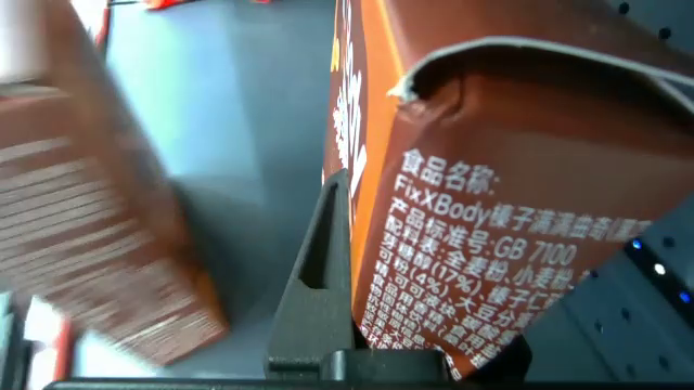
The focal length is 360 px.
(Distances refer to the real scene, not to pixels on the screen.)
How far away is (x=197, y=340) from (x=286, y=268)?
6.8 cm

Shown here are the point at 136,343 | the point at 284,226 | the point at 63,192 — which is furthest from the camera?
the point at 284,226

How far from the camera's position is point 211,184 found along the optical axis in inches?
10.77

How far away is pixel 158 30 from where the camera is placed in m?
0.39

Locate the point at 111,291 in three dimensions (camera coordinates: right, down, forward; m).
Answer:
(-0.087, 0.036, 0.133)

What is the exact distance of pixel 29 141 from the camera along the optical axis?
8.6 cm

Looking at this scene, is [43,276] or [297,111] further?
[297,111]

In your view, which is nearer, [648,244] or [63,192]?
[63,192]

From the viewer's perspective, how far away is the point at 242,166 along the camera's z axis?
11.27 inches

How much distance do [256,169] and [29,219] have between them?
0.624 ft

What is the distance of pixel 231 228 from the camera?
0.831 feet

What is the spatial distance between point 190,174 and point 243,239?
0.07 metres

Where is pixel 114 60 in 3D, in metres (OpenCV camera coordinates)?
(-0.231, -0.138, 0.358)

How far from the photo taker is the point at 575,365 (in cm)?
21.1

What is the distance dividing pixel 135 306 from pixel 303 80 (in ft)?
0.87

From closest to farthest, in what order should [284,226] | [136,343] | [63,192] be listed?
1. [63,192]
2. [136,343]
3. [284,226]

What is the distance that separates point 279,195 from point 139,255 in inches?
5.78

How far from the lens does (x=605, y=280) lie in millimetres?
205

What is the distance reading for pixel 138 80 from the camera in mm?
341

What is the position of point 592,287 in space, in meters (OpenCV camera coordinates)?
(0.150, 0.055, 0.213)

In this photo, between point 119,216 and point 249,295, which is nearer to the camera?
point 119,216

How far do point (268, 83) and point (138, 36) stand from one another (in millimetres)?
166

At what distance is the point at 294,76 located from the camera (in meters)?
0.36
